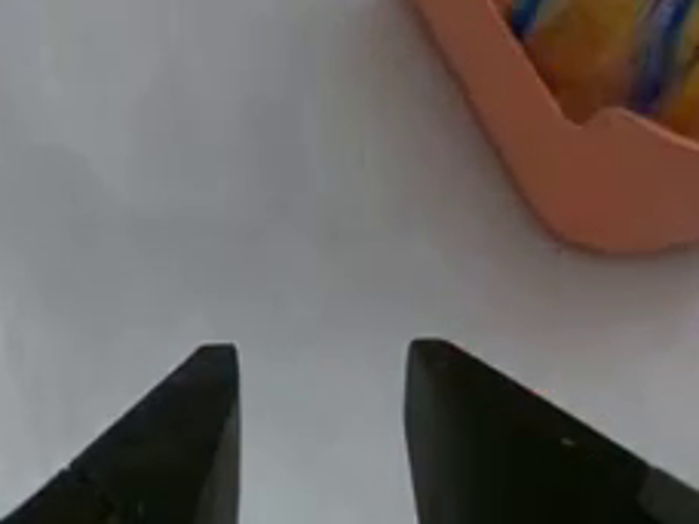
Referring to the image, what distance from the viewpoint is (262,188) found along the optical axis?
0.36 m

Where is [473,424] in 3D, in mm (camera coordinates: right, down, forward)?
(10, 14, 86)

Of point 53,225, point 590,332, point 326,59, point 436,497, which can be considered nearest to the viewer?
point 436,497

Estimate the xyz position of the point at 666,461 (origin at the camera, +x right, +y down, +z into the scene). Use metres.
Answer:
(0.103, 0.066, 0.349)

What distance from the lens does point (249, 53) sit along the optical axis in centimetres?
40.0

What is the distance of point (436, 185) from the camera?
0.39 m

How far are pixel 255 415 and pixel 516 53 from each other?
0.17 metres

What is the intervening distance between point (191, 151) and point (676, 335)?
0.624 ft

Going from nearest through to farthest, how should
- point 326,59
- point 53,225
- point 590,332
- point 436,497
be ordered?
point 436,497, point 53,225, point 590,332, point 326,59

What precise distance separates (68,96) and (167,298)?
0.303 ft

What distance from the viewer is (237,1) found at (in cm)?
41.5

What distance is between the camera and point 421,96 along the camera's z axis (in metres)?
0.41

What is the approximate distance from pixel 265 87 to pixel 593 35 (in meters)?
0.13

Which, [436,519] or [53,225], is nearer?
[436,519]

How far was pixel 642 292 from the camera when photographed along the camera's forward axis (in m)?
0.39

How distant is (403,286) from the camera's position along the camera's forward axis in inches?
14.03

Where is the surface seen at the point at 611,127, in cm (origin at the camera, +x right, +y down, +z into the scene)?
(8.4, -4.5, 33.6)

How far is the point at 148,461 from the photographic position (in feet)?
0.24

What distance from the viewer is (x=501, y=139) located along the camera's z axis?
398 mm

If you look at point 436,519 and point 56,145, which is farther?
point 56,145

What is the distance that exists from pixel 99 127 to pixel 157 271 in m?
0.07

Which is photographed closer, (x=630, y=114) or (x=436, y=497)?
(x=436, y=497)

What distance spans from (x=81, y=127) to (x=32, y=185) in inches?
1.31
